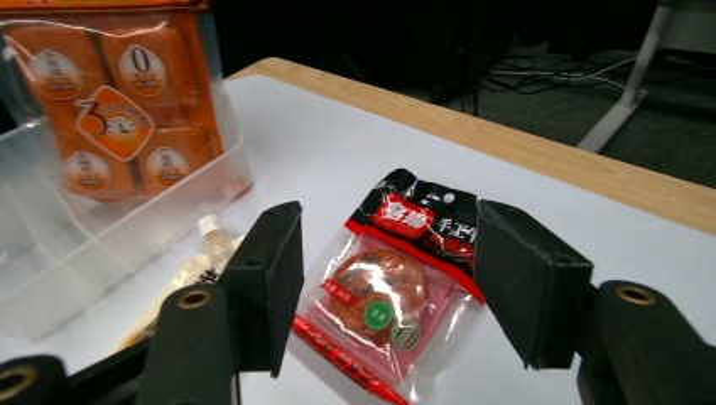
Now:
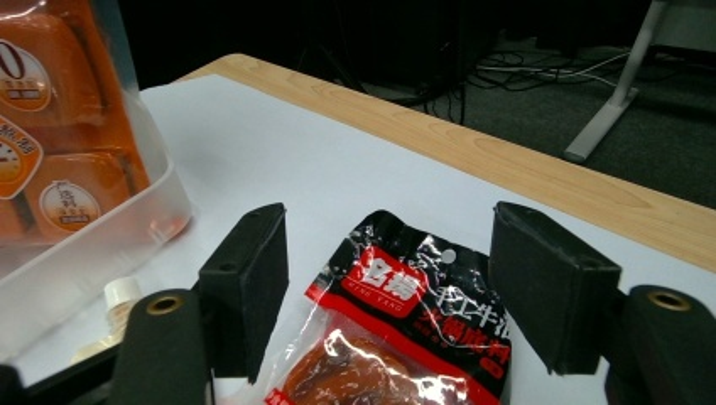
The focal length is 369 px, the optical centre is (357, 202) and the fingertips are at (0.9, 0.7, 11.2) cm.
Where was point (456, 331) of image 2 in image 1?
[453, 246]
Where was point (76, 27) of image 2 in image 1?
[185, 36]
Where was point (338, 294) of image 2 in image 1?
[368, 225]
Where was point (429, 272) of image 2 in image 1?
[435, 210]
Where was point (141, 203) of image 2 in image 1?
[218, 166]
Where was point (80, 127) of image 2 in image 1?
[181, 107]
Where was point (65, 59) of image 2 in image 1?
[176, 58]
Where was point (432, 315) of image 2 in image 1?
[437, 236]
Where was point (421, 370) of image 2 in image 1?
[428, 268]
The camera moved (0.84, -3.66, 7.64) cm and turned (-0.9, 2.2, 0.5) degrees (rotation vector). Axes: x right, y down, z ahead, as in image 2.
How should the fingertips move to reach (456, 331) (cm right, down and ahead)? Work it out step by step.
Same point in image 1: (453, 246)
Lens distortion: small
Without the rotation = (453, 246) rotated by (0.9, -2.2, -0.5) degrees = (438, 239)
Disparity in y = 239 - 331 = -92 px
Pixels from centre = 239 - 202 = 37 px
Depth = (focal length * move down - pixels from centre * move ahead) / disparity = (369 * (-3.66) - 37 * 7.64) / (-92) = (-1350.54 - 282.68) / (-92) = -1633.22 / (-92) = 17.8 cm
Right of the camera = (x - centre x) * depth / focal length = (456 - 357) * 17.8 / 369 = 4.8 cm
Down from the camera = (y - centre y) * depth / focal length = (331 - 202) * 17.8 / 369 = 6.2 cm
Offset = (right, down, depth) - fingertips = (4.8, 6.2, 17.8) - (0.9, 0.7, 11.2) = (3.9, 5.5, 6.6) cm
Would closing now pinch that exact spot? no
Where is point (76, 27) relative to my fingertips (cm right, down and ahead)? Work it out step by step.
Same point in image 1: (185, 36)
Lens distortion: small
Without the rotation = (185, 36) rotated by (0.9, -2.2, -0.5) degrees = (165, 27)
Disparity in x = 165 - 76 = 89 px
Pixels from centre = 165 - 357 = -192 px
Depth = (focal length * move right - pixels from centre * move ahead) / disparity = (369 * 0.84 - (-192) * 7.64) / 89 = (309.96 - (-1466.88)) / 89 = 1776.84 / 89 = 20.0 cm
Right of the camera ≈ -15.4 cm
Down from the camera ≈ -9.6 cm
Offset = (right, down, depth) - fingertips = (-15.4, -9.6, 20.0) - (0.9, 0.7, 11.2) = (-16.3, -10.3, 8.8) cm
Would closing now pinch that exact spot? no
